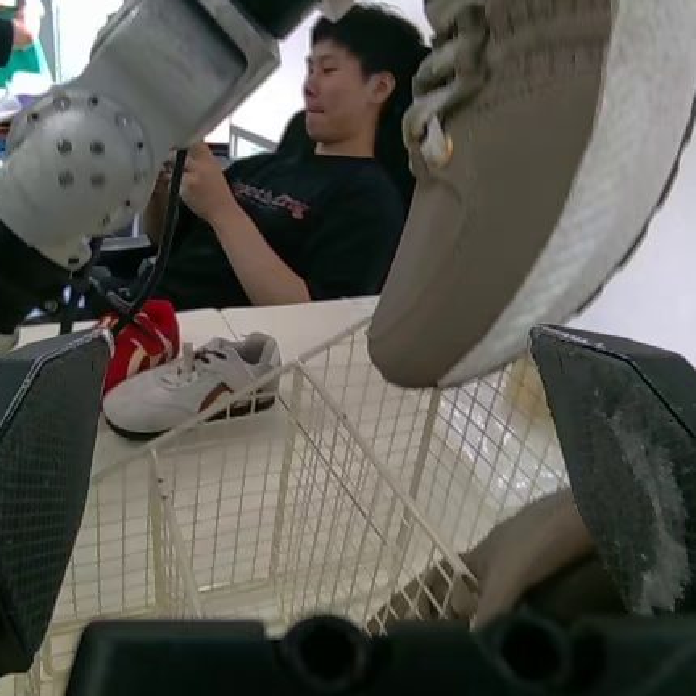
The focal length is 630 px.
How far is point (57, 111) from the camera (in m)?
0.234
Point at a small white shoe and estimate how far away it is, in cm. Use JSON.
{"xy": [173, 392], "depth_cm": 52.3}
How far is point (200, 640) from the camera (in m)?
0.048
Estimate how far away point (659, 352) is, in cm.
7.8
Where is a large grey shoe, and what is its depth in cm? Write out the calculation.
Position in the image: (550, 121)
Endpoints: (410, 144), (671, 182)
Span in pixels = √((671 - 410)² + (182 - 144)²) = 264 px
Actual span ≈ 7.7 cm
Depth = focal length · actual span / span in pixels = 630 · 7.7 / 264 = 18.4 cm
